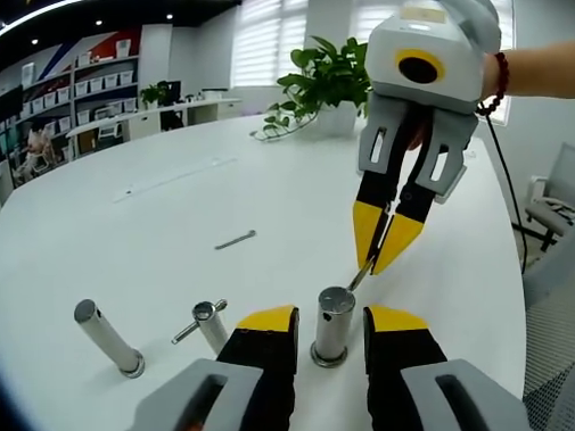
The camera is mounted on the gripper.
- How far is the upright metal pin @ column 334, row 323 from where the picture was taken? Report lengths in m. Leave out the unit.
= 0.116
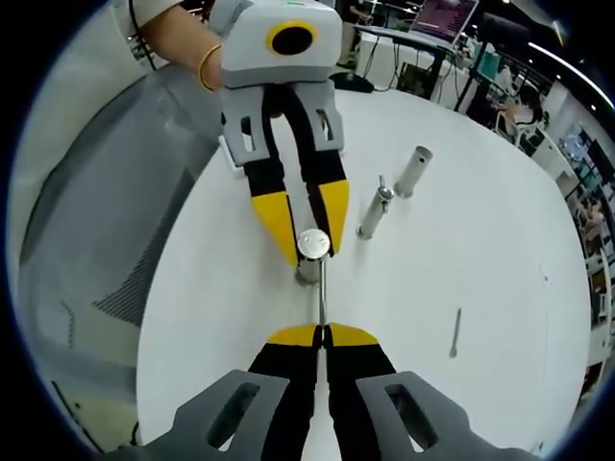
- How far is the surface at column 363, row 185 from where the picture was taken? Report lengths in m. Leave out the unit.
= 0.228
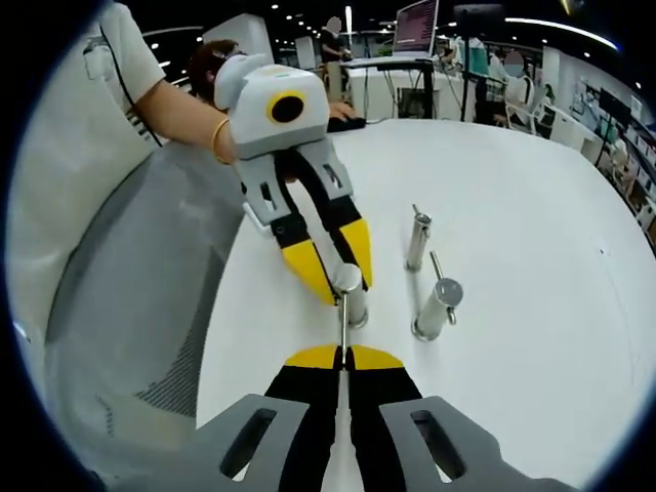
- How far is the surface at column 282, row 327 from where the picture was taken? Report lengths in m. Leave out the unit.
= 0.179
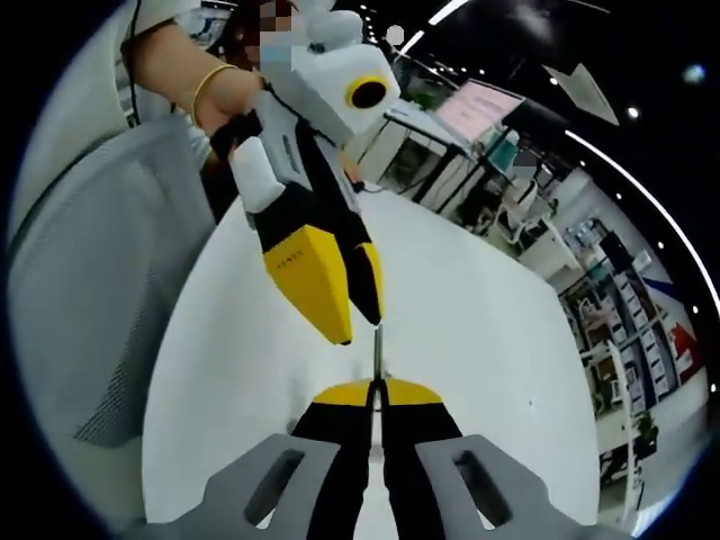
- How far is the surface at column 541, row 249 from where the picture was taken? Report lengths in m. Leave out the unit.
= 2.757
